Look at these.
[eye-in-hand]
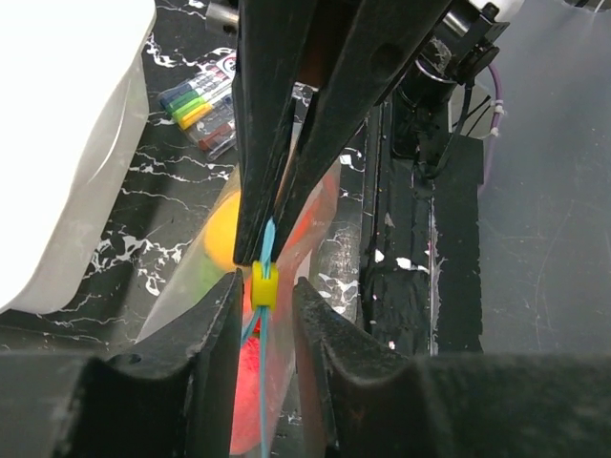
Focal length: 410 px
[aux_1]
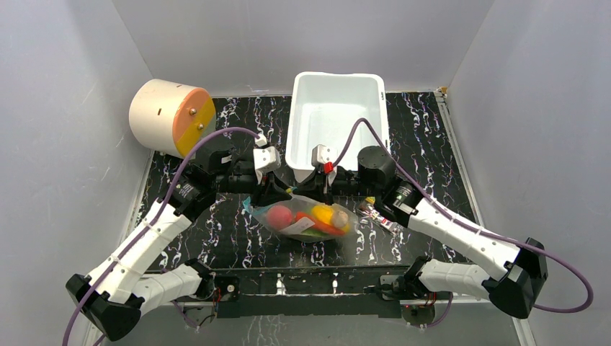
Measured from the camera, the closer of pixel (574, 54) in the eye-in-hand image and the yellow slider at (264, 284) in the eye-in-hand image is the yellow slider at (264, 284) in the eye-in-hand image.
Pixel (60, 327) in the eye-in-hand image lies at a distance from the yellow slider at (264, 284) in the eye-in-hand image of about 33.3cm.
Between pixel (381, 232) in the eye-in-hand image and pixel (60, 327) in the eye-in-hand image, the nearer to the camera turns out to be pixel (60, 327) in the eye-in-hand image.
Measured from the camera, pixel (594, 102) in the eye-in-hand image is 58.7cm away.
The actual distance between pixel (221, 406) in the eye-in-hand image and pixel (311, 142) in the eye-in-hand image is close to 7.7cm.
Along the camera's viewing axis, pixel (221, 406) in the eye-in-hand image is 10.4cm out.
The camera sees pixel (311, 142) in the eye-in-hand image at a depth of 12.2cm.
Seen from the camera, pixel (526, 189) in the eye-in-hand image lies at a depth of 51.7cm.
